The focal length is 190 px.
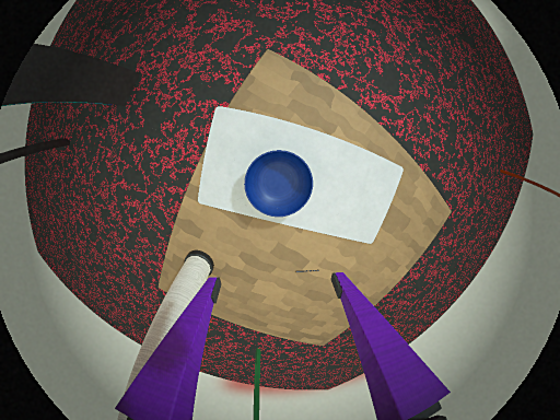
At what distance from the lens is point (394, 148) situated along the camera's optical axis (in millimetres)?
402

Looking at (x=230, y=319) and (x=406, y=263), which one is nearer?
(x=406, y=263)

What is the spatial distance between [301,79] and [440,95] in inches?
71.09

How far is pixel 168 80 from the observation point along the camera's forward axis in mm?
981

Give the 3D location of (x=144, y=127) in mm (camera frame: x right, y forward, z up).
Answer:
(-1077, 1097, 659)

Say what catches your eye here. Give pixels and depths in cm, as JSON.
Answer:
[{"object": "bowl", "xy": [278, 183], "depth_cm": 42.3}]

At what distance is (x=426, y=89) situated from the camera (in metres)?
1.028

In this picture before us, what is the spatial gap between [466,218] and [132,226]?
3.862 meters

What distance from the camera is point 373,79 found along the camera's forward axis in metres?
1.037

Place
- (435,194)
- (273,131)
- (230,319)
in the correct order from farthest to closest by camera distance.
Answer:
(230,319) > (435,194) > (273,131)

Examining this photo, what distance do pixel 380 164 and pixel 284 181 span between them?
250 mm

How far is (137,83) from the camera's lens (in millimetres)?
945

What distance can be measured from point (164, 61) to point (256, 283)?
5.436ft

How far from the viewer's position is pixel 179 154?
1.205 metres

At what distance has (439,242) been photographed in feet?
5.308

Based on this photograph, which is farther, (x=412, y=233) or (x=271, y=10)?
(x=271, y=10)

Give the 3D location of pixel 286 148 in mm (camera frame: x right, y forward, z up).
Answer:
(13, 399, 138)

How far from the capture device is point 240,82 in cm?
104.4
